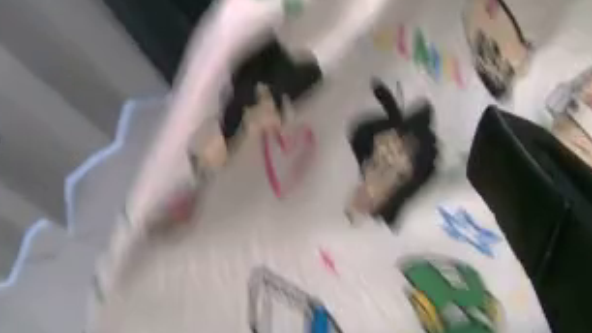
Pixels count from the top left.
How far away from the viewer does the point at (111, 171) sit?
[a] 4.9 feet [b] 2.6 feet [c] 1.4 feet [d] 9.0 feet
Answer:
[a] 4.9 feet
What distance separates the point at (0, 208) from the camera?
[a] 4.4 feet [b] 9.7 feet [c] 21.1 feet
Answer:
[a] 4.4 feet
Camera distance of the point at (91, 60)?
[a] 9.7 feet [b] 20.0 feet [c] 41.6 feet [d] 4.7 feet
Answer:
[d] 4.7 feet
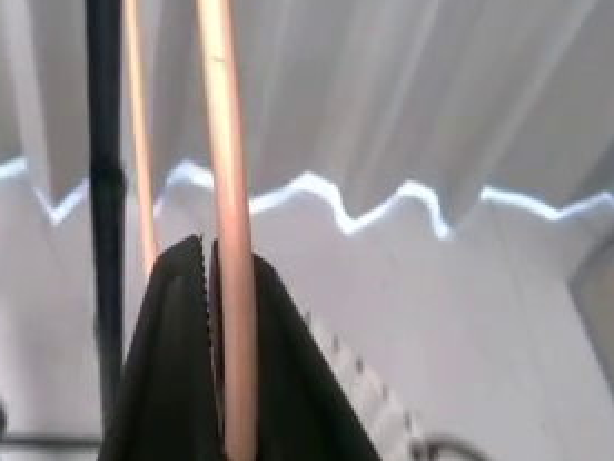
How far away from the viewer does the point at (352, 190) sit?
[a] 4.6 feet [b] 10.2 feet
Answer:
[a] 4.6 feet
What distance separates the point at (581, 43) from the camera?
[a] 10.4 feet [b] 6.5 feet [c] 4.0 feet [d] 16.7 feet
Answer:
[c] 4.0 feet
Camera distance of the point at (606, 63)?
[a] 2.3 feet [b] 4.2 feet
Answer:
[b] 4.2 feet
